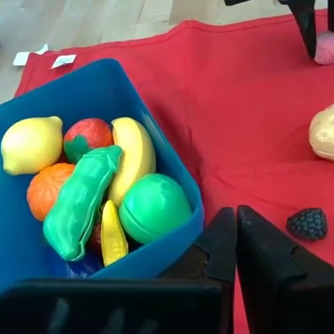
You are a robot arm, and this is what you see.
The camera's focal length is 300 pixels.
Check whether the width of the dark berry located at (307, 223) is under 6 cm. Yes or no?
yes
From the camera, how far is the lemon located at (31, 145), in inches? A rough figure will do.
It's about 9 in away.
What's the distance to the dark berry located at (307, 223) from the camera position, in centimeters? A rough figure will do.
Estimated at 21 cm.
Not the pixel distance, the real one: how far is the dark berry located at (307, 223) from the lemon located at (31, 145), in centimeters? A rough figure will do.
The distance is about 22 cm.
